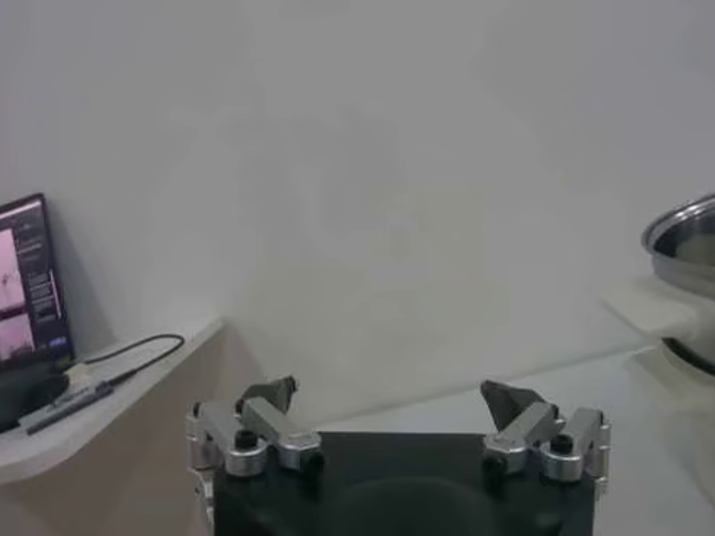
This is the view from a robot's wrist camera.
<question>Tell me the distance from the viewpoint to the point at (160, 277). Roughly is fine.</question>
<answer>75 centimeters.</answer>
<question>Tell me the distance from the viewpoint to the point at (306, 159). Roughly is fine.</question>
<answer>68 centimeters.</answer>
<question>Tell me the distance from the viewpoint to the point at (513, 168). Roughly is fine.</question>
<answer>62 centimeters.</answer>
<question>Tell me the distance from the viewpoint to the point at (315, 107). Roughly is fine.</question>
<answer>66 centimeters.</answer>
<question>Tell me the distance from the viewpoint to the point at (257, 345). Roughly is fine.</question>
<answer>73 centimeters.</answer>
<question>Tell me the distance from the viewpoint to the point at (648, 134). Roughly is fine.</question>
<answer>58 centimeters.</answer>
